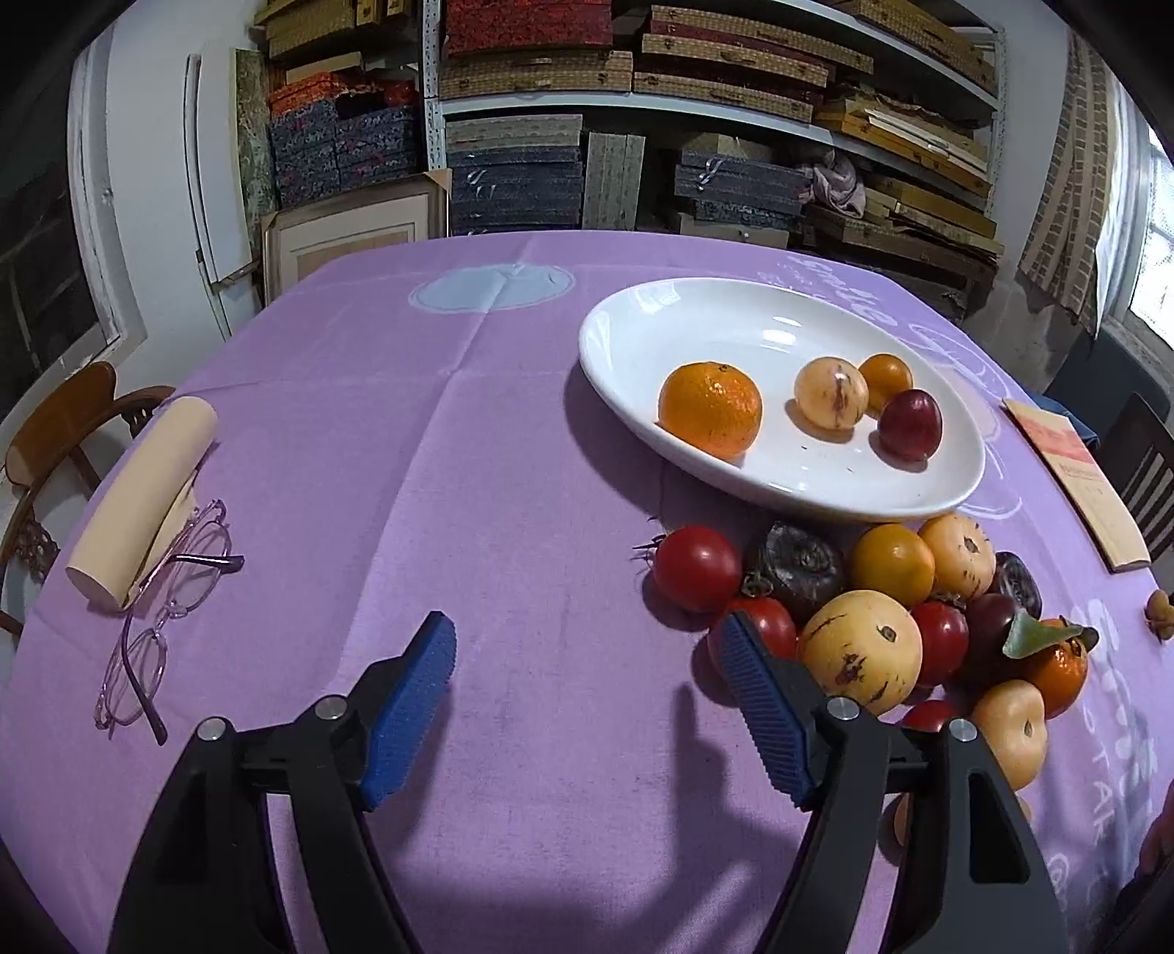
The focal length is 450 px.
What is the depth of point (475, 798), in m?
0.112
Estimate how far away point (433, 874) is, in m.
0.093
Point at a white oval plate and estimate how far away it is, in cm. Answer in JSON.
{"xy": [650, 329], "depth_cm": 29.0}
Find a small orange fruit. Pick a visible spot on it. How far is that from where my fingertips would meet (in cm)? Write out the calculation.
Where the fingertips would meet: at (589, 618), depth: about 13.1 cm
Small orange fruit: at (711, 405), depth: about 18.1 cm
Forward = object depth - fingertip depth = 18.1 - 13.1 = 5.0 cm
Right of the fingertips: about 5.1 cm
Down from the fingertips: about -7.4 cm
Total distance = sqrt(forward^2 + right^2 + down^2) = sqrt(5.0^2 + 5.1^2 + (-7.4)^2) = 10.3 cm
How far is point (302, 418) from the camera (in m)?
0.247
